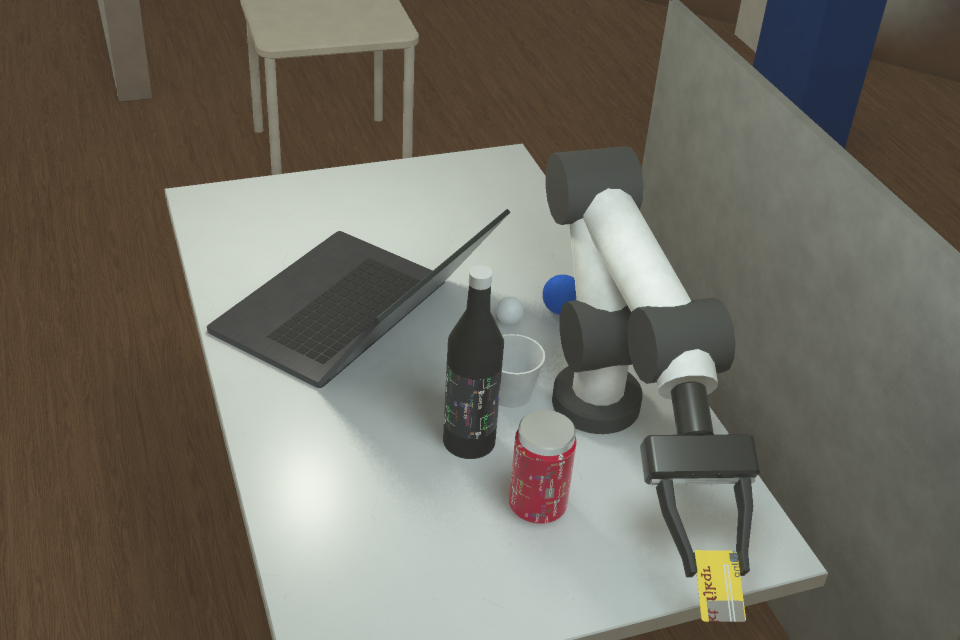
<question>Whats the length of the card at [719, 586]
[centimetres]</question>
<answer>Maybe 8 cm.</answer>
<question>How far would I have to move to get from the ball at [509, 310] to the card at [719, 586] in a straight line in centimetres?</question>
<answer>Roughly 63 cm.</answer>
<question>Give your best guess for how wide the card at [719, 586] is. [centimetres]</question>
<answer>About 5 cm.</answer>
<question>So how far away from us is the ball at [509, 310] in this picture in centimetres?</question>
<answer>Roughly 187 cm from the viewpoint.</answer>
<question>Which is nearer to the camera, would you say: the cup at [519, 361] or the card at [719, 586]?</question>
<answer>The card, I think.</answer>
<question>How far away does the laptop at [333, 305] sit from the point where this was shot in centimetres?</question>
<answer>It's 189 cm away.</answer>
